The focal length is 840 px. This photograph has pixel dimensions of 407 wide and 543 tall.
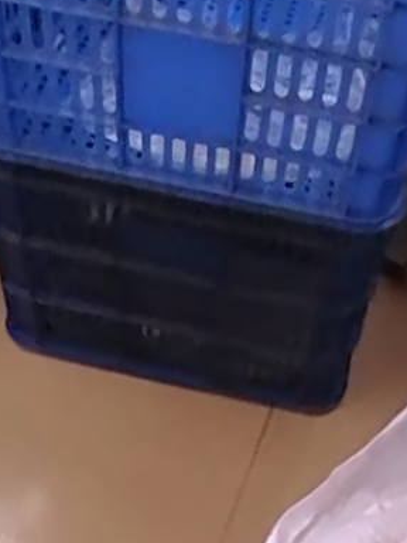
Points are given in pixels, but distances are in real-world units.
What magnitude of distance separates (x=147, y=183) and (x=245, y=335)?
0.709ft

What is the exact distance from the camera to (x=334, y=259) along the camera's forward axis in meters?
0.767

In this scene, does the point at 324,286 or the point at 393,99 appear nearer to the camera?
the point at 393,99

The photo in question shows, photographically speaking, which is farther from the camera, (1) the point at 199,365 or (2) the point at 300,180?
(1) the point at 199,365

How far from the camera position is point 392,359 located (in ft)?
3.557

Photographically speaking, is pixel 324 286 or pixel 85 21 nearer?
pixel 85 21

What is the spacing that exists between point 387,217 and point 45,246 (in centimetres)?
34.1

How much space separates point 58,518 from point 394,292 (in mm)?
500

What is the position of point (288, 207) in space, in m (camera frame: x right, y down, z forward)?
(0.076, -0.057, 0.741)

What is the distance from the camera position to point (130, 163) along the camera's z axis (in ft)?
2.500

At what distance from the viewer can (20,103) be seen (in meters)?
0.721

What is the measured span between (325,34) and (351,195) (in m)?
0.155

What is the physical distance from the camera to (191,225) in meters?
0.817

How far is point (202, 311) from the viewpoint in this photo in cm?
88.6

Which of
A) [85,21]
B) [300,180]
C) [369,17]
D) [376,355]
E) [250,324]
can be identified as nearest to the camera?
[369,17]

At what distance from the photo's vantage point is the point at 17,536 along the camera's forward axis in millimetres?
1054

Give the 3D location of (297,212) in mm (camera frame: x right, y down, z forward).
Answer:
(83, -52, 742)

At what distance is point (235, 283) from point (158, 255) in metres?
0.081

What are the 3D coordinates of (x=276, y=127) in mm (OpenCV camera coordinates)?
(60, -119, 688)

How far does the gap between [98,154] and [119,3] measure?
0.167m

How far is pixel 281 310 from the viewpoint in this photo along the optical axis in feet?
2.751

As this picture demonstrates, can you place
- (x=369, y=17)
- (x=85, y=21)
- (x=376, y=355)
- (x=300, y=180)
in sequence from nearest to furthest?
(x=369, y=17), (x=85, y=21), (x=300, y=180), (x=376, y=355)

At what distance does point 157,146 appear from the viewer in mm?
734
